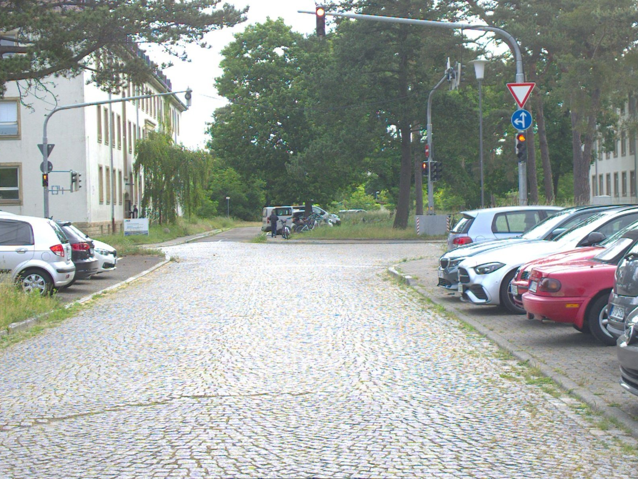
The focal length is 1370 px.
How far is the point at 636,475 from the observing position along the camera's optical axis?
8022 millimetres

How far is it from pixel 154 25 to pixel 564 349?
29.9m

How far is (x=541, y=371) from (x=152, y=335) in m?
5.48

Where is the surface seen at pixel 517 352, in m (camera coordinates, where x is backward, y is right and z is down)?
(-14.70, 2.13, 1.20)

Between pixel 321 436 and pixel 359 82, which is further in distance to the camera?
pixel 359 82

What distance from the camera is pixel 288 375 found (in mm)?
12405

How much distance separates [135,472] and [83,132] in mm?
65986

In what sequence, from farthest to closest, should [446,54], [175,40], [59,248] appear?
[446,54]
[175,40]
[59,248]

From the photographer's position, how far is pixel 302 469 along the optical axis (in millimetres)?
7813

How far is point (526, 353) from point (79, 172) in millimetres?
60088

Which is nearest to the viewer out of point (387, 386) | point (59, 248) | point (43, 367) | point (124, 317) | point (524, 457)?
point (524, 457)

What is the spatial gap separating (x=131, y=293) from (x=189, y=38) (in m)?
16.4

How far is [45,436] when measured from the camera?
9.24m

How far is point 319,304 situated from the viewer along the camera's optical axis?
21.3 metres

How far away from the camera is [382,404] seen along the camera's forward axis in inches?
418

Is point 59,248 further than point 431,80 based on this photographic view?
No

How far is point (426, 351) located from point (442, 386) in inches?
108

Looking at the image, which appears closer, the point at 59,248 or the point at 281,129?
the point at 59,248

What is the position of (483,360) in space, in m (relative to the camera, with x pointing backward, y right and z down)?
(-13.80, 1.66, 1.21)

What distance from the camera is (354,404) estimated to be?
10.5 metres

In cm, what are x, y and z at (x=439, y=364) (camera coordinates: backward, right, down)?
(-1327, 116, 120)

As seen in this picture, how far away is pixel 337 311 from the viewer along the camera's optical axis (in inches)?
766

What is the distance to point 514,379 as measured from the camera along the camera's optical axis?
12501mm
